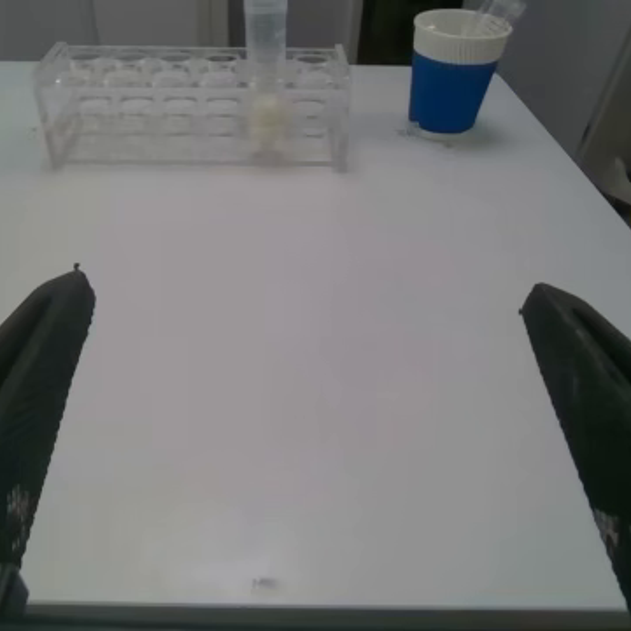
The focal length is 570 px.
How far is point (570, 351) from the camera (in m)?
0.102
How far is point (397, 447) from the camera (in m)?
0.264
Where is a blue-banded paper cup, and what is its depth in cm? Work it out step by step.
Pixel: (461, 37)
Endpoints: (413, 72), (492, 76)
Span in the image = √((492 - 413)² + (76 - 72)²) = 79 px
Actual span ≈ 6.3 cm
Distance = focal length · actual span / span in the image = 570 · 6.3 / 79 = 45.5 cm
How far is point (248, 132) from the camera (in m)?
0.456
